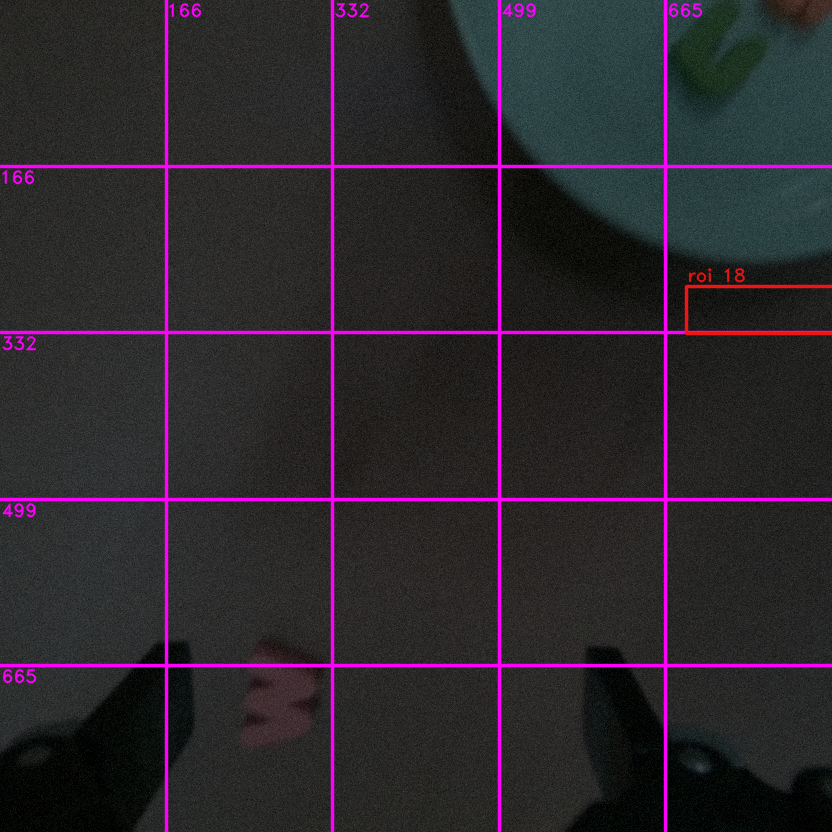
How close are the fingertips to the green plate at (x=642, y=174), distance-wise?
0.166 meters
